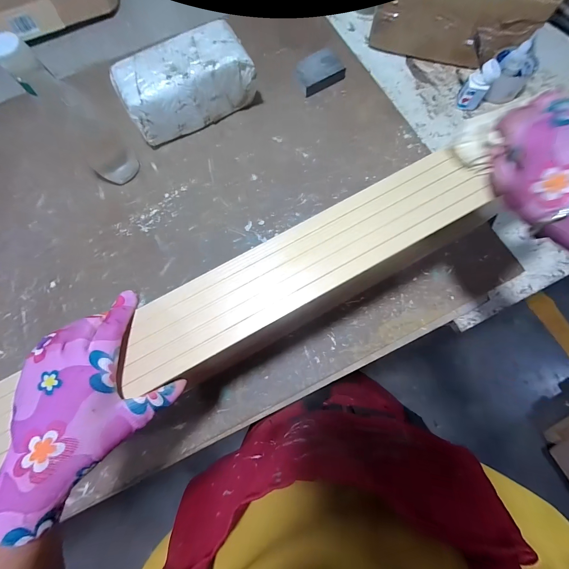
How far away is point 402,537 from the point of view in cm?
14.4

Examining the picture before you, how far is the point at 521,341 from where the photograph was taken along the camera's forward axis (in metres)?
1.319

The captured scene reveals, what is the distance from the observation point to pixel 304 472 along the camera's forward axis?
0.178 m

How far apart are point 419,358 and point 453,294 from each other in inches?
41.64

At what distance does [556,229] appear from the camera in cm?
22.2

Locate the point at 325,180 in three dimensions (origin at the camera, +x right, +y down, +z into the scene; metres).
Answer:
(0.080, -0.205, 0.514)

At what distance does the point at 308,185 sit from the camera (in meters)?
0.512

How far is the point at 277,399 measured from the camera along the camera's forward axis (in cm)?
41.2

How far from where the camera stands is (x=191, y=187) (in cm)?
51.6

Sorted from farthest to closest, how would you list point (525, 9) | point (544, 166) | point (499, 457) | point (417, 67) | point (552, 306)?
point (552, 306) → point (499, 457) → point (417, 67) → point (525, 9) → point (544, 166)

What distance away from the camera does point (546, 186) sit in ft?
0.730

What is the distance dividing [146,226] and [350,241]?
41.1 cm

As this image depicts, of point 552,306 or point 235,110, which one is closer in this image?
point 235,110

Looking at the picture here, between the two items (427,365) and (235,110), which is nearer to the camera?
(235,110)

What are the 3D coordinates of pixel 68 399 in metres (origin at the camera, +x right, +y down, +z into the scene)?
(-0.165, 0.088, 0.201)

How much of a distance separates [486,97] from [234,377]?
76.5 cm

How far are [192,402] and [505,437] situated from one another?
4.775 feet

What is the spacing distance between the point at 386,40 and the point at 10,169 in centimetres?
85.2

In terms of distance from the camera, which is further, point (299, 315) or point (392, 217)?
point (299, 315)

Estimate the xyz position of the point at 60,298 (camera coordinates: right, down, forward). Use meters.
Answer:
(-0.401, 0.025, 0.469)

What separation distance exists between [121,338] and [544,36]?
111.1 centimetres

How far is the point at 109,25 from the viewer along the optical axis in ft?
2.120

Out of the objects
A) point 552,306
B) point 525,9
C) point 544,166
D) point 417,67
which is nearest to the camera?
point 544,166
